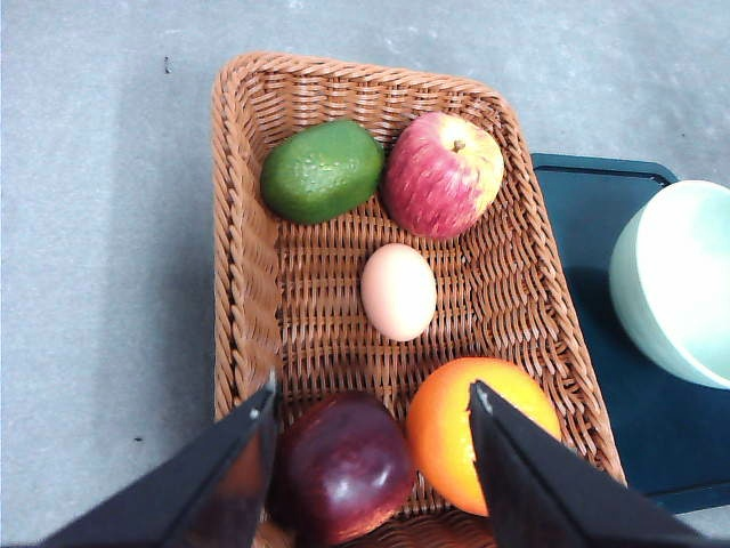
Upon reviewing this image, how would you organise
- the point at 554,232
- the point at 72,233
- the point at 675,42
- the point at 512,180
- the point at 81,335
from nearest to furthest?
1. the point at 81,335
2. the point at 72,233
3. the point at 512,180
4. the point at 554,232
5. the point at 675,42

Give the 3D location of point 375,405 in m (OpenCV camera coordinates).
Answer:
(-0.002, 0.062, 0.244)

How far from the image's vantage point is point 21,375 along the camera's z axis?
26.6 cm

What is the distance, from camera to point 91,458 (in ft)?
0.851

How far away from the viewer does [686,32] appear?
58.6 cm

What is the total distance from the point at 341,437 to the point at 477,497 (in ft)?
0.242

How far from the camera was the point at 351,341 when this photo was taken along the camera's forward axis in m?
0.310

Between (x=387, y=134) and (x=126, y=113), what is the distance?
17.4cm

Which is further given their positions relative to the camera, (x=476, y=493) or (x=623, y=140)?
(x=623, y=140)

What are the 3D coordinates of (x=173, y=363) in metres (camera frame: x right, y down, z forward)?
(-0.114, 0.050, 0.288)

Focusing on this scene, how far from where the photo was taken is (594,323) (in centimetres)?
37.9

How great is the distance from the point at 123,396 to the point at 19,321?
0.068 meters

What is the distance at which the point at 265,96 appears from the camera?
1.049ft

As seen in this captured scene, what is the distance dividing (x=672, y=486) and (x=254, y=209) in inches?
12.57

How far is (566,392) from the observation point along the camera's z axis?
0.289m

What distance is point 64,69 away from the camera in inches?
13.58

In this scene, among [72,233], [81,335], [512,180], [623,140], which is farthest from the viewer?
[623,140]

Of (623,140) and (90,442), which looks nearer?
(90,442)

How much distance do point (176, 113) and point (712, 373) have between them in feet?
1.226

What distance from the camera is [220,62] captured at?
38.3 centimetres

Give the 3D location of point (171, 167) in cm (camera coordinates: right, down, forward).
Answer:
(-13.5, -6.9, 33.7)

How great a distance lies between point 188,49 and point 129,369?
0.237m
